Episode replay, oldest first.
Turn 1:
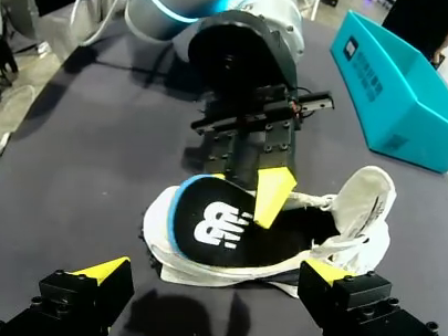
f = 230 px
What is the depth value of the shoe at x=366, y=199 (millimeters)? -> 149
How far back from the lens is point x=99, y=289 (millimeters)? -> 70
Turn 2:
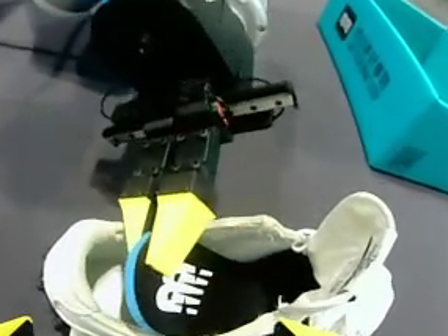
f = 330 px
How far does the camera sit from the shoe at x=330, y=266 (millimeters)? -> 182
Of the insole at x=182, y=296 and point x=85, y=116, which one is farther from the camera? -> point x=85, y=116
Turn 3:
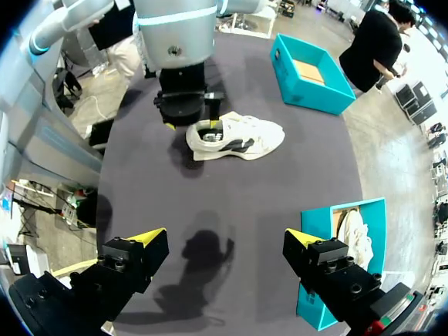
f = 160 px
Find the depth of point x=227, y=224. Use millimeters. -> 420
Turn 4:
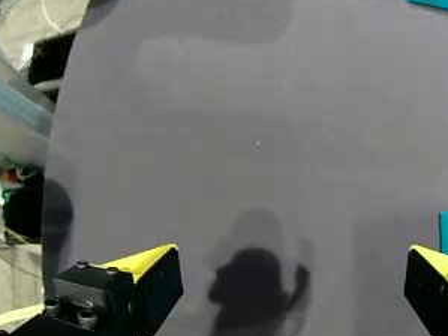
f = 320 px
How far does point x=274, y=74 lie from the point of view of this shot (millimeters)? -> 472
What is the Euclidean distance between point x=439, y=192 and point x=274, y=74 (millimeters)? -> 325
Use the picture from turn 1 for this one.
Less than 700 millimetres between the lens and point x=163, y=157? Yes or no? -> yes
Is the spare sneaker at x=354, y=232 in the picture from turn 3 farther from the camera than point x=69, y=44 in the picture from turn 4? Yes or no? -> no
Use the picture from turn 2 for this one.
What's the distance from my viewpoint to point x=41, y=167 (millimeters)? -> 281
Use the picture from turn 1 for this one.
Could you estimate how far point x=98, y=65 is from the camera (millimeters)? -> 387
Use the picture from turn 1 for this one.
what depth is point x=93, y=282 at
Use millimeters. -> 69
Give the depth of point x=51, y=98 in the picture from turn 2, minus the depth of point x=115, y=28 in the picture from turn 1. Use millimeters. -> -144
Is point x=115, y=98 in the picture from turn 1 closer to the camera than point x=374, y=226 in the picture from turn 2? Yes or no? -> no
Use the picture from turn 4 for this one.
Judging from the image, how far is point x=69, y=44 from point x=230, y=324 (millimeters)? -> 1075
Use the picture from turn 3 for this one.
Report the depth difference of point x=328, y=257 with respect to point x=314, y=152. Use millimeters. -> -449
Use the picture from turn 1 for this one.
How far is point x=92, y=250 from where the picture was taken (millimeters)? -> 227
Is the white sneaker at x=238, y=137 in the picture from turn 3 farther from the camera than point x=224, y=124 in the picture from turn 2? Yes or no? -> yes
